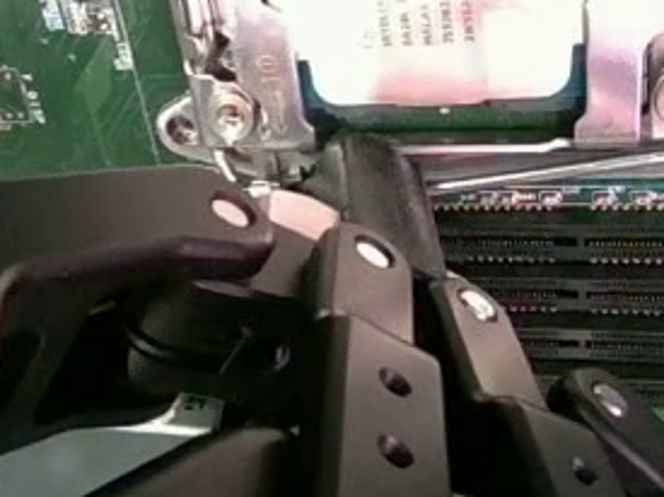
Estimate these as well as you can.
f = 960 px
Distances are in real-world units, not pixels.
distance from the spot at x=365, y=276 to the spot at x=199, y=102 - 58 mm
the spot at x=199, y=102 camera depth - 159 mm
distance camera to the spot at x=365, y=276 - 116 mm
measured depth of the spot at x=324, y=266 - 116 mm
